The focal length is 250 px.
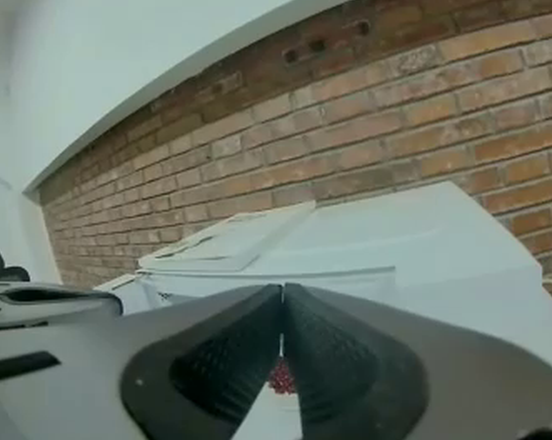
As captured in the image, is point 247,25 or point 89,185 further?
point 89,185

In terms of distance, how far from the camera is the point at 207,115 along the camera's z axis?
27.89 inches

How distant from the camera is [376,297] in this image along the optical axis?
207 millimetres

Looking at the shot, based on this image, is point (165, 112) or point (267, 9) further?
point (165, 112)

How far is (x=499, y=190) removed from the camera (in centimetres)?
43.9

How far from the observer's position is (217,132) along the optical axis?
2.327 ft

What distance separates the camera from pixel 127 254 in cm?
112.1

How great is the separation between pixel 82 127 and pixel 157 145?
0.33 m

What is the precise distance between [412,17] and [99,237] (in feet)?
5.27

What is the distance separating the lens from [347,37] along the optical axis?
0.47 m

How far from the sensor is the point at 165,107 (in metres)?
0.78

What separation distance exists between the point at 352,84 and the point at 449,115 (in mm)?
231

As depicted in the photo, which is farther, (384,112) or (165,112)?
(165,112)

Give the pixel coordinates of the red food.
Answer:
[282,377]

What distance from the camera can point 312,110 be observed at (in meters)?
0.57

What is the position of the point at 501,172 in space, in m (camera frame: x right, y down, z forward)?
(0.488, -0.080, 0.427)

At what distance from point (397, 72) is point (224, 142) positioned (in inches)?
19.85

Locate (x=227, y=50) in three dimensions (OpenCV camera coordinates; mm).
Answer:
(-129, -422, 540)
